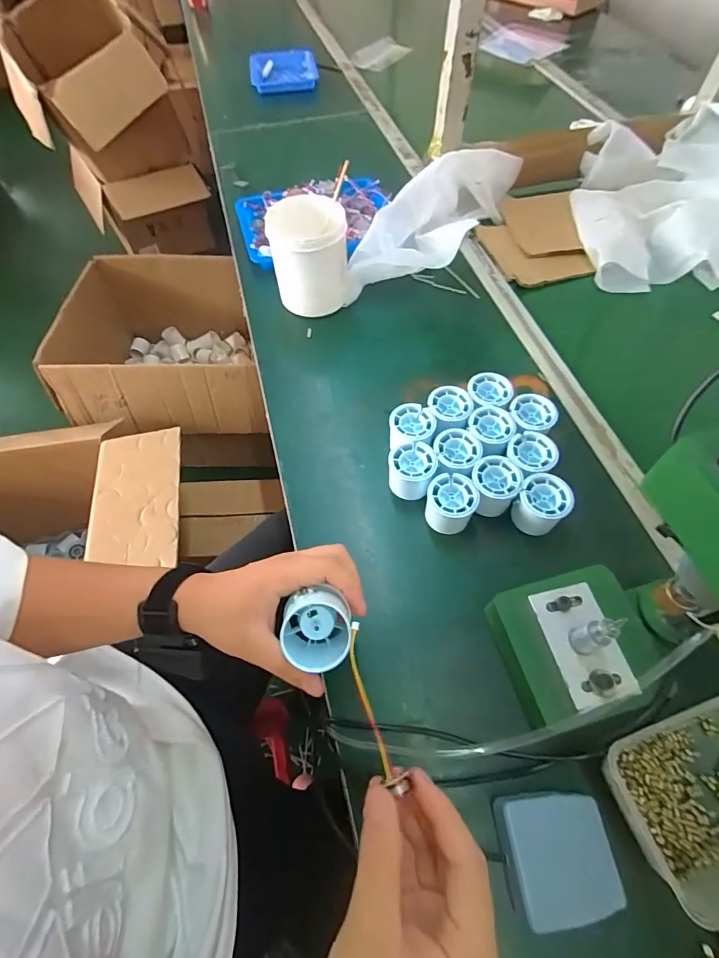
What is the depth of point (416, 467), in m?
0.506
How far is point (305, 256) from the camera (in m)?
0.617
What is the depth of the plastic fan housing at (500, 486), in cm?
51.1
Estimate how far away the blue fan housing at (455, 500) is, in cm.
50.3
